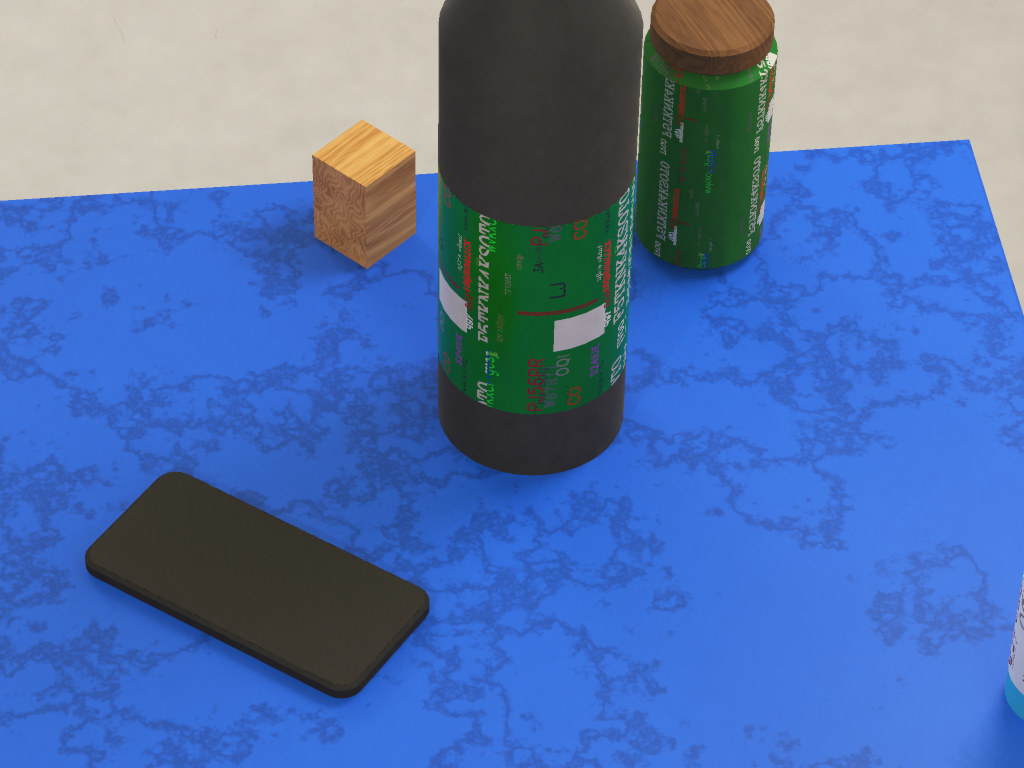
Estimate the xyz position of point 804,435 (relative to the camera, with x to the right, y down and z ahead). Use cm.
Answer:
(13.7, 2.4, 174.1)

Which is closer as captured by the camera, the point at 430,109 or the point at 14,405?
the point at 14,405

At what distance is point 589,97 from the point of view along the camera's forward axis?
1567 mm

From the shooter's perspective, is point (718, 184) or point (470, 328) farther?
point (718, 184)

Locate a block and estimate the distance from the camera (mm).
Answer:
(364, 193), 1785 mm

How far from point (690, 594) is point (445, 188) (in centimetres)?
21.5

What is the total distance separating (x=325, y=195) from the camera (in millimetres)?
1809

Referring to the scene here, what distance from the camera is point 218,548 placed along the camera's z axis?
1672 millimetres

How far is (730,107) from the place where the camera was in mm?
1743

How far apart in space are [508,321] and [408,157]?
17.4 cm

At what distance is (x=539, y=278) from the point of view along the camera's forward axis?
163.2cm

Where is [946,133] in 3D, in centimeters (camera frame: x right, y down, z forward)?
(39.0, -22.5, 332.6)

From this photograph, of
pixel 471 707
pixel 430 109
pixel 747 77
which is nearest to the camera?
pixel 471 707

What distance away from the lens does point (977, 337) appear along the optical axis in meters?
1.791

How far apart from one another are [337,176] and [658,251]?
16.2 centimetres

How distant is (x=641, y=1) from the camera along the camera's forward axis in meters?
3.455

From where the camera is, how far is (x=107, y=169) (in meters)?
3.274

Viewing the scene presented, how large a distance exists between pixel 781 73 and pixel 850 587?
175.4 cm
